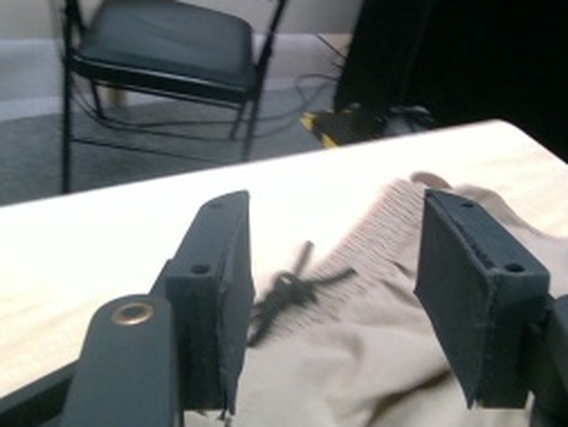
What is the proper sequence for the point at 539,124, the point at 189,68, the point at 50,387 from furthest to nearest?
1. the point at 539,124
2. the point at 189,68
3. the point at 50,387

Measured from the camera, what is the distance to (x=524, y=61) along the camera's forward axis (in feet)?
4.38

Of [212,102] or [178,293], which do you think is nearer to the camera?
[178,293]

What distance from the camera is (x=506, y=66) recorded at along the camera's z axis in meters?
1.38

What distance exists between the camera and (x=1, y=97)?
152.5 cm

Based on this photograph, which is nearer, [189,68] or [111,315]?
[111,315]

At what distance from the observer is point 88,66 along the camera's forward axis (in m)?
1.02

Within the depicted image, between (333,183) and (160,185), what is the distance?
0.17m

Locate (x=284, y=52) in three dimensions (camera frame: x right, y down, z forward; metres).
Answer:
(0.000, -0.633, 1.905)

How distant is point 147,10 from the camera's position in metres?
1.23

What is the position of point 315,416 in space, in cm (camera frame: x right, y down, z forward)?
(1.6, 10.2, 24.6)

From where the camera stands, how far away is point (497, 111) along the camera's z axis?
56.98 inches

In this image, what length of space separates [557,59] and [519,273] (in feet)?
4.68

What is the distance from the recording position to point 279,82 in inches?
77.37

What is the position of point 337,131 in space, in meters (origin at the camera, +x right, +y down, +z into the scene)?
(0.184, -0.280, 1.655)

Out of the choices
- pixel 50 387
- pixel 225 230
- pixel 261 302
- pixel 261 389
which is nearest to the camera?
pixel 50 387

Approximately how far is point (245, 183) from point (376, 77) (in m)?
1.32

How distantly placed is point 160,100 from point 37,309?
1.47 metres

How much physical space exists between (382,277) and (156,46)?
900 mm

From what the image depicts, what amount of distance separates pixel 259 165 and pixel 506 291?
0.42 m

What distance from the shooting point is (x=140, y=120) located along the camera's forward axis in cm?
157.4

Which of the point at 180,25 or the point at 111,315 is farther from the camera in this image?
the point at 180,25

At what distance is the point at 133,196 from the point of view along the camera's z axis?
1.348 ft
